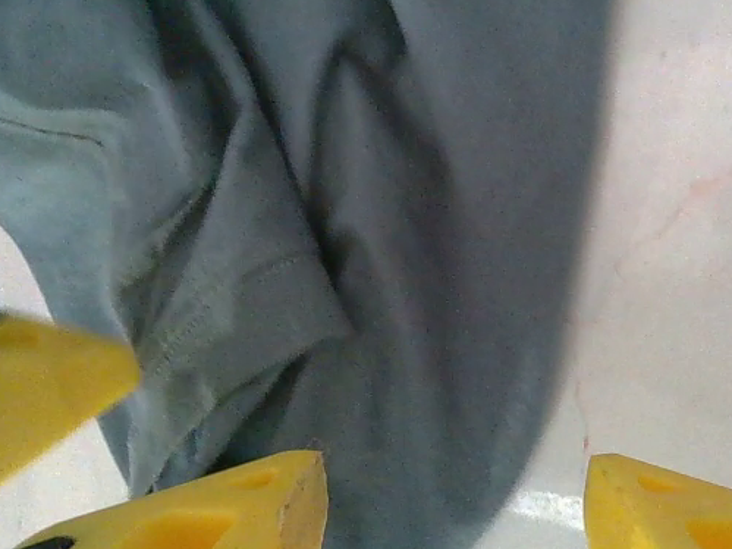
To line up with the stitched hem @ x=216, y=308, the gripper must shift left.
Only counting the approach direction, the stitched hem @ x=216, y=308 is forward of the fingertip plane by 78 millimeters.
